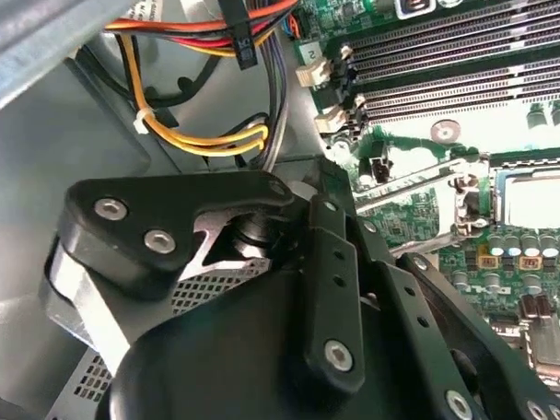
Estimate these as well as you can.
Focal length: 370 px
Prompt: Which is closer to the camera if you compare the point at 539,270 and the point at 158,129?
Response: point at 158,129

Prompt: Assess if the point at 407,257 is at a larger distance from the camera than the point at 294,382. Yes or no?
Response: yes

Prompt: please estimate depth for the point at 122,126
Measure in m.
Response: 0.194

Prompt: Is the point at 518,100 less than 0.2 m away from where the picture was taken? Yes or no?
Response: yes

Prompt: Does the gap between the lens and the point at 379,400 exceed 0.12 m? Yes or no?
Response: no

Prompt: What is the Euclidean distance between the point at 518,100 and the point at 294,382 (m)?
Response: 0.118

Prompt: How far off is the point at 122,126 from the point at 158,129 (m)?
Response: 0.090

